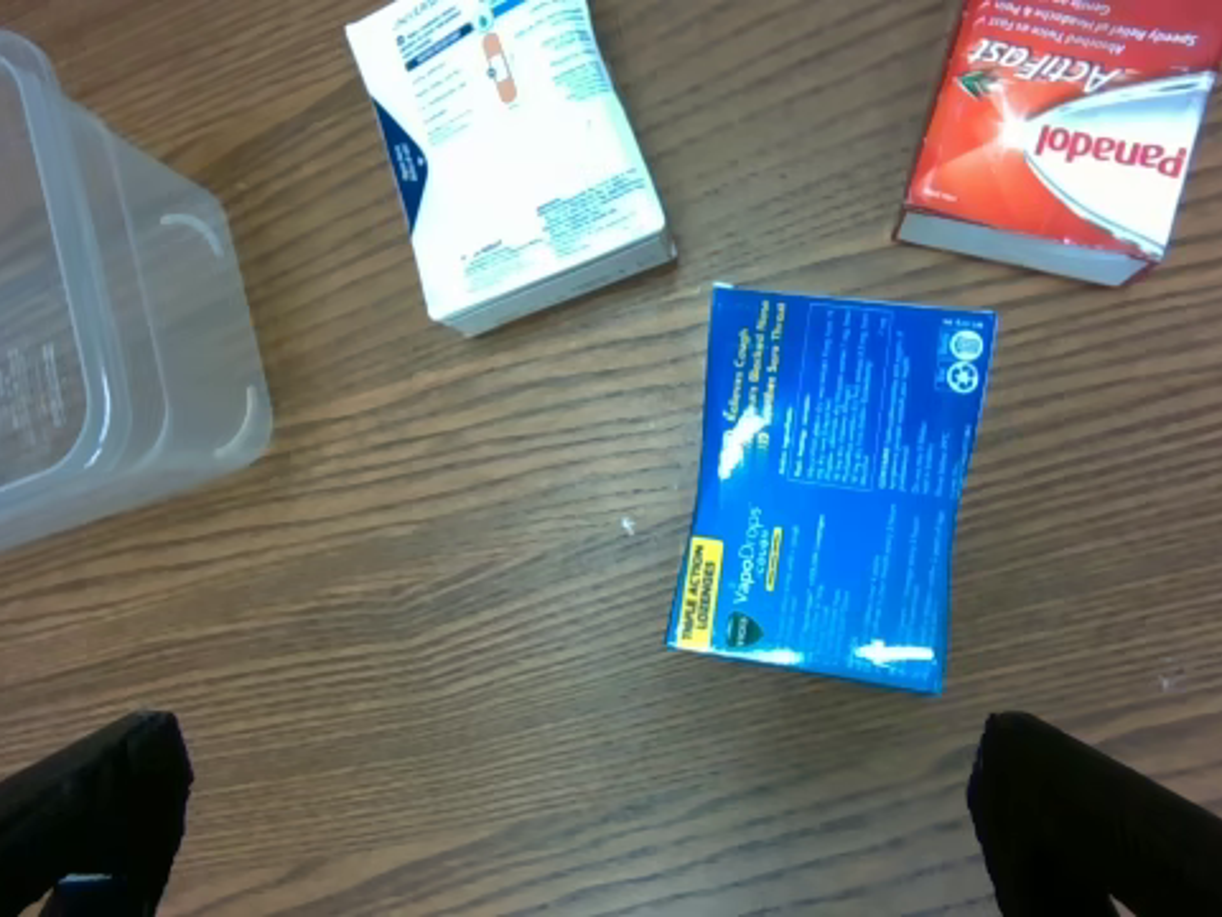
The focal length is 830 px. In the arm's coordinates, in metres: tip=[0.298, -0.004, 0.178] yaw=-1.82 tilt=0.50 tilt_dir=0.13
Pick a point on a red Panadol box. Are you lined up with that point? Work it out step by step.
Red Panadol box: at (1047, 182)
Where the gripper would land: (673, 588)
Error right in the image ~ 0.105 m
Error up in the image ~ 0.117 m
Image right, in the arm's axes = (cos(yaw), sin(yaw)) = (cos(-1.82), sin(-1.82)) = (-0.247, -0.969)
Image up, in the arm's axes = (-sin(yaw), cos(yaw)) = (0.969, -0.247)
Move = error right * image right + error up * image up = 0.105 * (-0.247, -0.969) + 0.117 * (0.969, -0.247) = (0.087, -0.131) m
Goal = tip + move = (0.298, -0.004) + (0.087, -0.131) = (0.385, -0.135) m
Distance to move = sqrt(0.087**2 + (-0.131)**2) = 0.157 m
Lined up (within 0.02 m)? 0.157 >= 0.02, so no
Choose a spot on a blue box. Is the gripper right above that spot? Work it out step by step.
Blue box: at (843, 378)
Where the gripper would land: (673, 588)
Error right in the image ~ 0.049 m
Error up in the image ~ 0.062 m
Image right, in the arm's axes = (cos(yaw), sin(yaw)) = (cos(-1.82), sin(-1.82)) = (-0.247, -0.969)
Image up, in the arm's axes = (-sin(yaw), cos(yaw)) = (0.969, -0.247)
Move = error right * image right + error up * image up = 0.049 * (-0.247, -0.969) + 0.062 * (0.969, -0.247) = (0.048, -0.063) m
Goal = tip + move = (0.298, -0.004) + (0.048, -0.063) = (0.346, -0.067) m
Distance to move = sqrt(0.048**2 + (-0.063)**2) = 0.079 m
Lined up (within 0.02 m)? 0.079 >= 0.02, so no
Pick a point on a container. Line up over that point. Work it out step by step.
Container: at (11, 373)
Where the gripper would land: (673, 588)
Error right in the image ~ -0.277 m
Error up in the image ~ 0.075 m
Image right, in the arm's axes = (cos(yaw), sin(yaw)) = (cos(-1.82), sin(-1.82)) = (-0.247, -0.969)
Image up, in the arm's axes = (-sin(yaw), cos(yaw)) = (0.969, -0.247)
Move = error right * image right + error up * image up = -0.277 * (-0.247, -0.969) + 0.075 * (0.969, -0.247) = (0.141, 0.250) m
Goal = tip + move = (0.298, -0.004) + (0.141, 0.250) = (0.439, 0.246) m
Distance to move = sqrt(0.141**2 + 0.250**2) = 0.287 m
Lined up before the move (within 0.02 m)? 0.287 >= 0.02, so no
